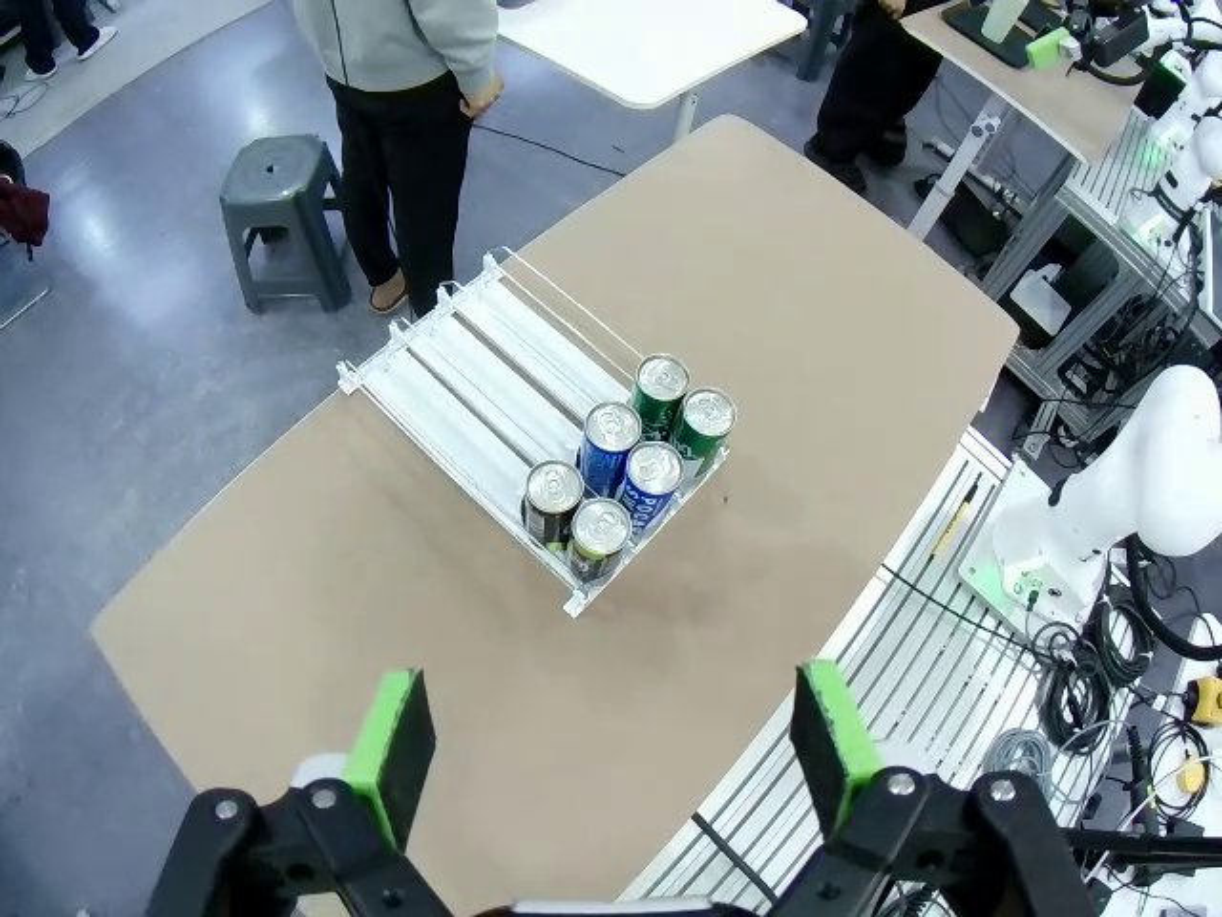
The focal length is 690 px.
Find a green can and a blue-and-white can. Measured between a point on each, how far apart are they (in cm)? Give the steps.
Green can: at (663, 381), depth ≈ 64.1 cm
Blue-and-white can: at (655, 467), depth ≈ 60.2 cm
Gap across the image ≈ 8.1 cm
Depth gap = 64.1 - 60.2 = 3.9 cm
Total distance = √(gap across the image² + depth gap²) = √(8.1² + 3.9²) = 9.0 cm
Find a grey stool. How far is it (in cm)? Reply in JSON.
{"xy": [273, 195], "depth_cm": 146.4}
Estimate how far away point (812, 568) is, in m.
0.734
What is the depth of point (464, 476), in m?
0.721
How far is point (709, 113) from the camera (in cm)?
238.1
